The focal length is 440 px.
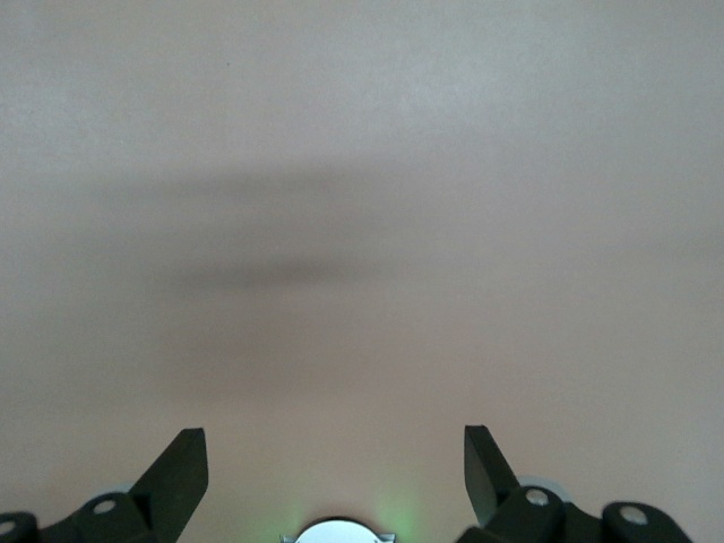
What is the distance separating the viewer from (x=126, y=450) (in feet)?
2.154

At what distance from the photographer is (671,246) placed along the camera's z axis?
55.4cm

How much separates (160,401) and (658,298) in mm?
708

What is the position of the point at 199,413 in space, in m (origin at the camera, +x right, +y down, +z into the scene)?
(-0.243, 0.206, 0.639)

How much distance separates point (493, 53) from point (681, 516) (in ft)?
2.509

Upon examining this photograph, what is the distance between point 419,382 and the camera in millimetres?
623

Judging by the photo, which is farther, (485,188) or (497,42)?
(485,188)

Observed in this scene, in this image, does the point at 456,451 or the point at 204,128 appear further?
the point at 456,451

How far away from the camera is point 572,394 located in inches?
24.71

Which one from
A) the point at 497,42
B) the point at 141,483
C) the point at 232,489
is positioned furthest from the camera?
the point at 232,489

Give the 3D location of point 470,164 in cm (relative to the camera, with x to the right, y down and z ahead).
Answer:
(12.6, -13.1, 52.5)

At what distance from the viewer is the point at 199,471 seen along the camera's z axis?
145 millimetres

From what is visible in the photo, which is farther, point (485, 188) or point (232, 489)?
point (232, 489)

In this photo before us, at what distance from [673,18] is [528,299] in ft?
1.147

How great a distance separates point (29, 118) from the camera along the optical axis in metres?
0.512

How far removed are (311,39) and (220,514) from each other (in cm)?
70.7

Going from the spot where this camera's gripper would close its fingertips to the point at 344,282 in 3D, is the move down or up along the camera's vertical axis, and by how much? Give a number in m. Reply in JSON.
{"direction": "up", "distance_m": 0.048}

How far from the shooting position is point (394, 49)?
0.485 m

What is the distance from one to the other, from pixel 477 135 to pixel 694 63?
247 millimetres

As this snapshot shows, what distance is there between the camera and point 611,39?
47.7cm

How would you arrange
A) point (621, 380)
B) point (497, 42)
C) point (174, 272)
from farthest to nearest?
point (621, 380)
point (174, 272)
point (497, 42)

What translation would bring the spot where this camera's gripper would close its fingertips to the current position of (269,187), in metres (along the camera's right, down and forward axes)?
(-0.106, -0.165, 0.373)

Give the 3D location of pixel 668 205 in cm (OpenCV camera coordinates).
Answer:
(37.5, -8.4, 53.7)

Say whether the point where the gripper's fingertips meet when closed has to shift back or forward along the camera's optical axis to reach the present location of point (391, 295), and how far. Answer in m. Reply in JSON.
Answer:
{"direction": "forward", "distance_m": 0.419}

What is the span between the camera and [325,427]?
2.125ft

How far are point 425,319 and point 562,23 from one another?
0.381 metres

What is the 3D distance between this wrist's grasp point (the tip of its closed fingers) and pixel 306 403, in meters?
0.495
